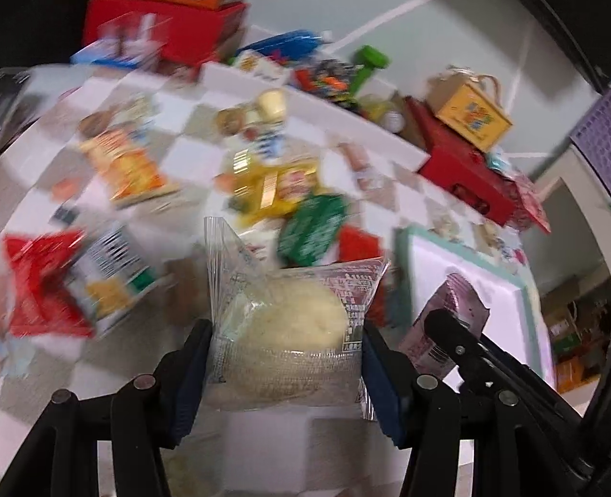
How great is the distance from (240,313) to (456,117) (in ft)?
2.417

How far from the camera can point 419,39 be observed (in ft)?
1.799

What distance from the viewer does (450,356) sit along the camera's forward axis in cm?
14.4

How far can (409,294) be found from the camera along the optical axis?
30.1 centimetres

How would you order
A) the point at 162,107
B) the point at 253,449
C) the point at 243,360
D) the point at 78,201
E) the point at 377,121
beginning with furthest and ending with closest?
1. the point at 377,121
2. the point at 162,107
3. the point at 78,201
4. the point at 253,449
5. the point at 243,360

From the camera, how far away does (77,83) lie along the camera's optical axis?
0.286 m

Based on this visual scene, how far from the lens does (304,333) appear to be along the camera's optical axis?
10.8 cm

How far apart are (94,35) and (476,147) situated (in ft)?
3.164

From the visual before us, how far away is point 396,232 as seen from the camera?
0.382 m

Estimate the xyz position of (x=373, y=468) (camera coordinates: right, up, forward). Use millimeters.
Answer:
(65, -194, 204)

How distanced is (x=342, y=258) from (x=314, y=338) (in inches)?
7.93

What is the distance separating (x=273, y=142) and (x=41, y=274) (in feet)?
0.998

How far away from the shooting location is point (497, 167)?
645 mm

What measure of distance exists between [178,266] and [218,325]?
145mm

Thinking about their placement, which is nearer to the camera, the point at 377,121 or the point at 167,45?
the point at 167,45

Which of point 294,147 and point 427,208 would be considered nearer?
point 294,147

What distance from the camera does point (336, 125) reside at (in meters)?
0.446

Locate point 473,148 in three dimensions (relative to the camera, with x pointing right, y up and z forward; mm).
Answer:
(459, 266, 673)

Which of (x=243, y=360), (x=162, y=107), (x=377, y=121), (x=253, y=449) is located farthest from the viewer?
(x=377, y=121)

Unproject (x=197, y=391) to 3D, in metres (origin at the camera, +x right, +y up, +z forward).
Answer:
(-0.034, -0.046, 0.082)

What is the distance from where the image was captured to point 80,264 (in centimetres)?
16.9

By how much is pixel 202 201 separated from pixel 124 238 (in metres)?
0.098

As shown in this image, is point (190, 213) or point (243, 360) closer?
point (243, 360)
